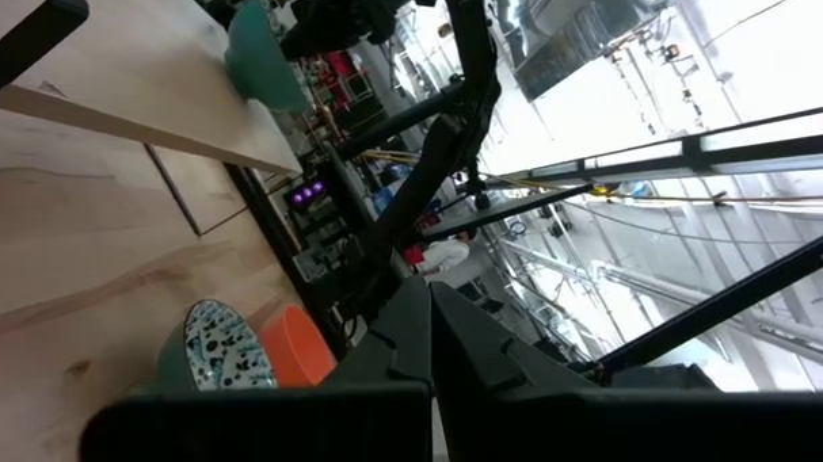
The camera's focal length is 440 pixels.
In 3D, how far are the fingertips from the speckled bowl at pixel (213, 359), in mm?
=> 337 mm
